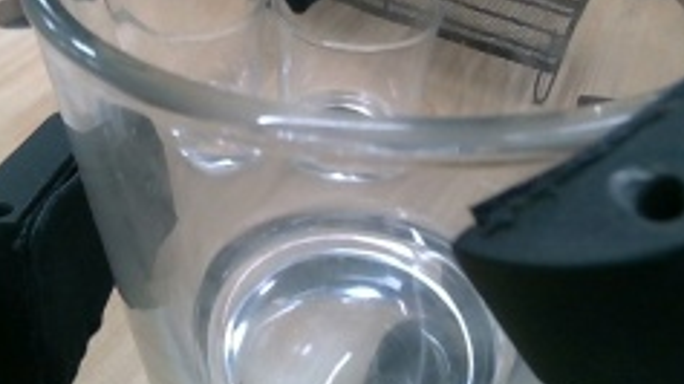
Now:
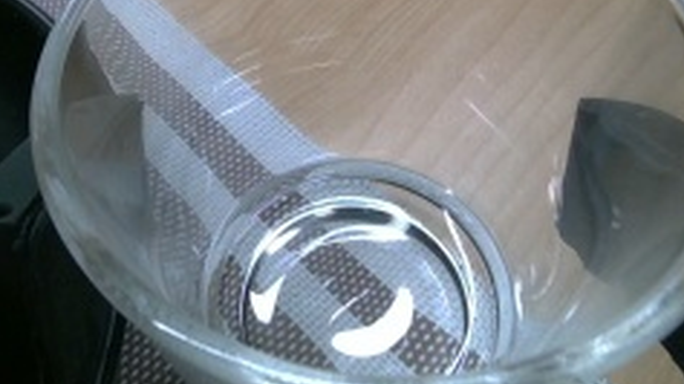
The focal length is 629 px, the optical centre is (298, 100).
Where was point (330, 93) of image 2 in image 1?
out of view
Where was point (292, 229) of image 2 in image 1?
out of view
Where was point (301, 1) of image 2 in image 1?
out of view
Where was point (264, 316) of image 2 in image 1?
out of view
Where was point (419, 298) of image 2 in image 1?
out of view
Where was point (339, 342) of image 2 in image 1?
out of view
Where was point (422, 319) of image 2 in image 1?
out of view
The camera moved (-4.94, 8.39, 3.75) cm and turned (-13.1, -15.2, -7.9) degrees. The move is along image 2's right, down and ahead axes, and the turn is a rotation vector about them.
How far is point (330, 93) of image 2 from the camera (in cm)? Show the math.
Same point in image 1: out of view, so can't triangulate
Depth by eye ~ 10.7 cm
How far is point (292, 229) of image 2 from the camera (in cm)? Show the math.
Same point in image 1: out of view, so can't triangulate
Depth by eye ~ 12.8 cm
